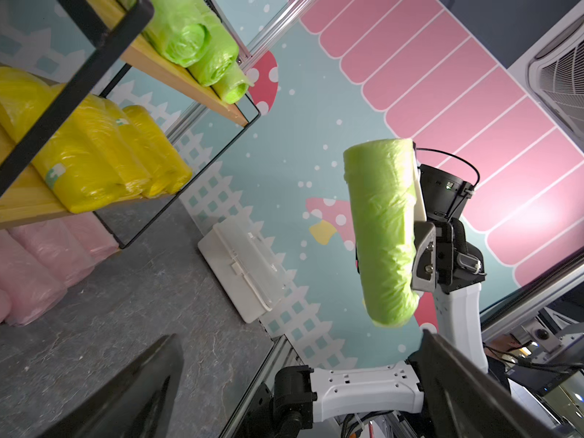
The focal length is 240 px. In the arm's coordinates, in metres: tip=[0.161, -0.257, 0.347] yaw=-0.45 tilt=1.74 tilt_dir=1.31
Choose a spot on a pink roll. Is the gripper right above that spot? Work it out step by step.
Pink roll: pixel (34, 300)
Going straight down, the gripper lands: below the image
Gap right in the image ≈ -0.140 m
Gap up in the image ≈ 0.167 m
Image right, in the arm's axes = (cos(yaw), sin(yaw)) = (cos(-0.45), sin(-0.45)) = (0.900, -0.435)
Image up, in the arm's axes = (-sin(yaw), cos(yaw)) = (0.435, 0.900)
Move = gap right · image right + gap up · image up = -0.140 · (0.900, -0.435) + 0.167 · (0.435, 0.900) = (-0.053, 0.211) m
Target = tip + move = (0.161, -0.257) + (-0.053, 0.211) = (0.108, -0.046) m
Distance to move = √((-0.053)² + 0.211²) = 0.218 m
Lined up (within 0.02 m)? 0.218 ≥ 0.02, so no
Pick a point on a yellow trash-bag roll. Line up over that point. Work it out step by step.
Yellow trash-bag roll: pixel (138, 116)
Going straight down, the gripper lands: below the image
Gap right in the image ≈ -0.257 m
Gap up in the image ≈ 0.317 m
Image right, in the arm's axes = (cos(yaw), sin(yaw)) = (cos(-0.45), sin(-0.45)) = (0.900, -0.435)
Image up, in the arm's axes = (-sin(yaw), cos(yaw)) = (0.435, 0.900)
Move = gap right · image right + gap up · image up = -0.257 · (0.900, -0.435) + 0.317 · (0.435, 0.900) = (-0.093, 0.397) m
Target = tip + move = (0.161, -0.257) + (-0.093, 0.397) = (0.068, 0.140) m
Distance to move = √((-0.093)² + 0.397²) = 0.408 m
Lined up before the move (within 0.02 m)? 0.408 ≥ 0.02, so no
